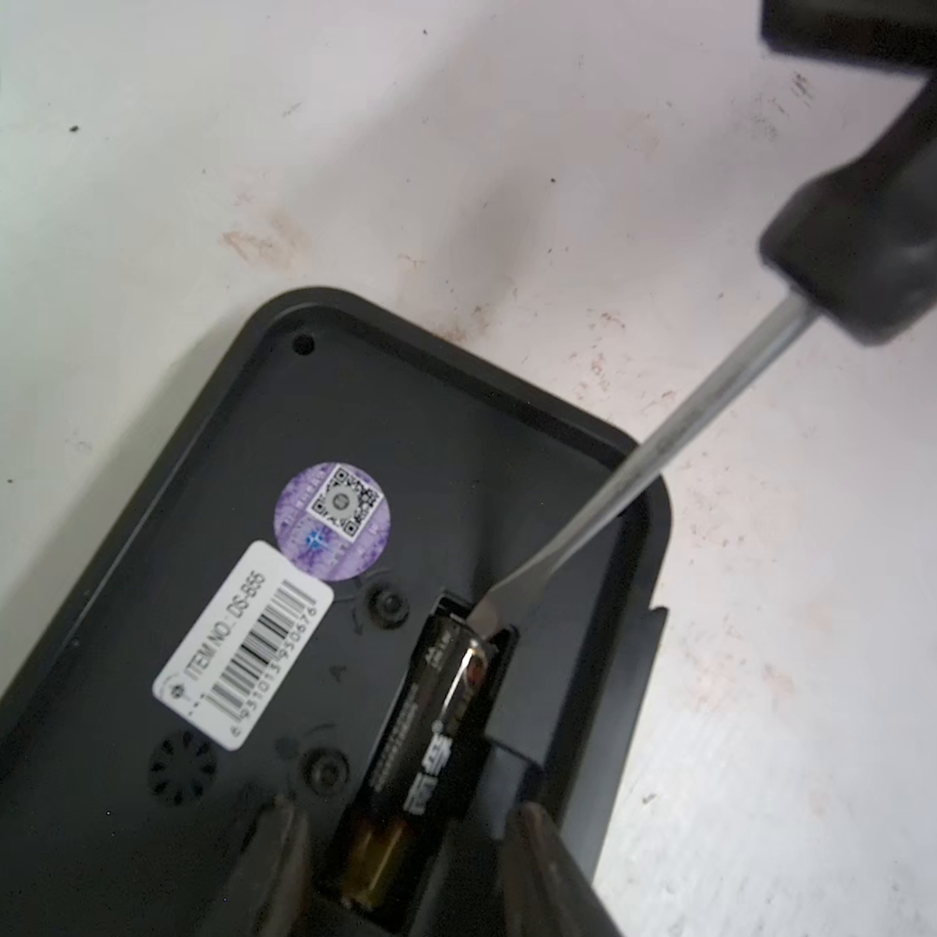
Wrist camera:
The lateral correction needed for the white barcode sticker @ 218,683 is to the left.
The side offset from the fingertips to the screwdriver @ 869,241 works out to 4.9 centimetres to the right.
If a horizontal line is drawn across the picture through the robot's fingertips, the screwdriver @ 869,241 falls above it.
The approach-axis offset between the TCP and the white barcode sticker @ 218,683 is 1.8 centimetres.
